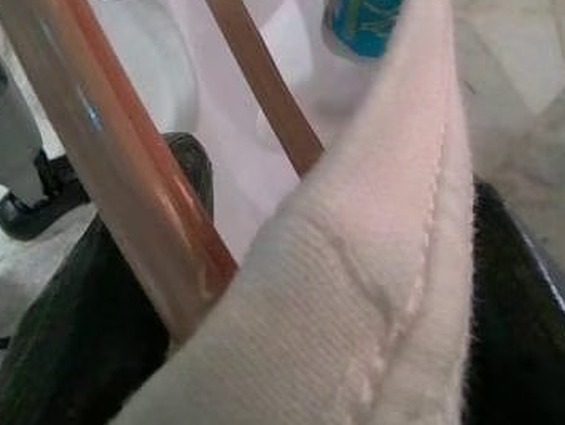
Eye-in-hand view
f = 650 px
distance camera to the point at (13, 285): 78.3cm
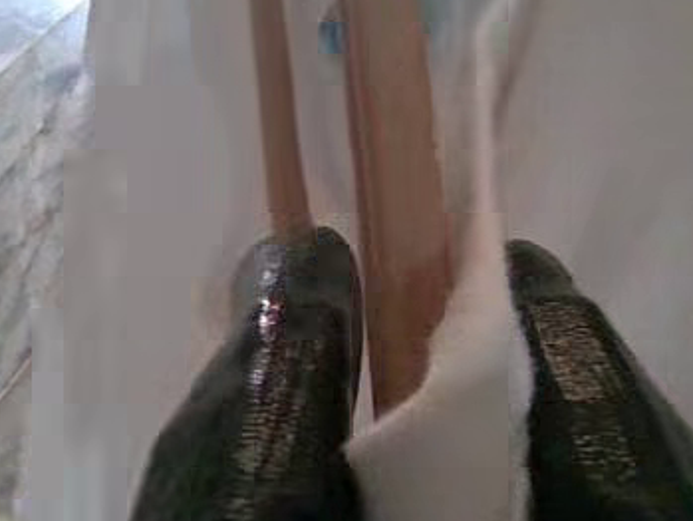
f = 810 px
distance camera to the point at (419, 179): 7.9cm
